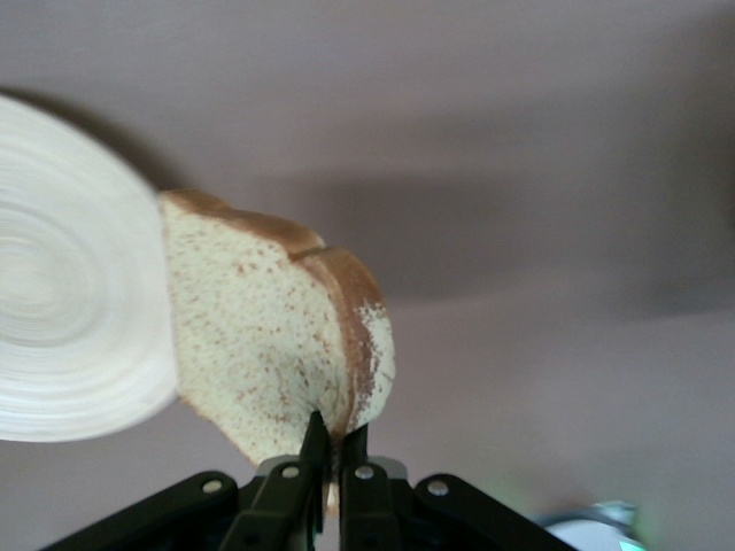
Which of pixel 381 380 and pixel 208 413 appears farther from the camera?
pixel 208 413

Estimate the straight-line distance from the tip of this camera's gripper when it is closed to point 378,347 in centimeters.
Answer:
4.8

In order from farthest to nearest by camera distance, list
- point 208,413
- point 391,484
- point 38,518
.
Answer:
point 38,518
point 208,413
point 391,484

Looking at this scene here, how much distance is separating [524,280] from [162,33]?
0.352 m

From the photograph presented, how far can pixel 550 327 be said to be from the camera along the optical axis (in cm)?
44.3

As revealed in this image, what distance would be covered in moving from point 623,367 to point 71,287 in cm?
53.5

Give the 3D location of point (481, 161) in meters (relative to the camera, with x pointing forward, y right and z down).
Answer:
(0.361, 0.091, -0.095)

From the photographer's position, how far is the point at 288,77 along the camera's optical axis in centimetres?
32.0

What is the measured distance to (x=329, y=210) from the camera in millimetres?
368

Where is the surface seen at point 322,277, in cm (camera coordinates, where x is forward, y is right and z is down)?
(13.7, -1.5, 0.0)

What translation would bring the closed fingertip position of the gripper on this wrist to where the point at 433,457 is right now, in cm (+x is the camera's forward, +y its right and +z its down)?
(34.7, 8.4, 14.8)

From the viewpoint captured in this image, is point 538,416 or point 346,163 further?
point 538,416

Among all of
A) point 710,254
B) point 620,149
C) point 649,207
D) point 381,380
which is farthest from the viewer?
point 710,254

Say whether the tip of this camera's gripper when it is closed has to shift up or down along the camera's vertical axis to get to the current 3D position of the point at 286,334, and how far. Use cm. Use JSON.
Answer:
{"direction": "up", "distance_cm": 4.0}

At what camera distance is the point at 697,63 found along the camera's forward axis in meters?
0.344

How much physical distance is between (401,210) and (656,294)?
27.6 centimetres

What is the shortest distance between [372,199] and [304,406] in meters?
0.241

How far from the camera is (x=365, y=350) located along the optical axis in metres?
0.135

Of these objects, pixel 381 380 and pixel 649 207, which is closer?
pixel 381 380

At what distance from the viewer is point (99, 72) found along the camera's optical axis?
1.006 ft

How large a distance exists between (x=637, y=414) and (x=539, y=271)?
0.249 m

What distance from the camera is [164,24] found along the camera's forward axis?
11.74 inches

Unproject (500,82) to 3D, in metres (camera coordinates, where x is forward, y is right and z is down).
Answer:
(0.335, 0.098, -0.148)

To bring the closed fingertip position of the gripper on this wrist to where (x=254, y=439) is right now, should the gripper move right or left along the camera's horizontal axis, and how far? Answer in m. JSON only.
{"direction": "left", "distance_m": 0.037}

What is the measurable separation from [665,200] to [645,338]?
15.2 cm

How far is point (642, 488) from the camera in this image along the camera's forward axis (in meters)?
0.579

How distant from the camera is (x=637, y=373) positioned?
1.588 feet
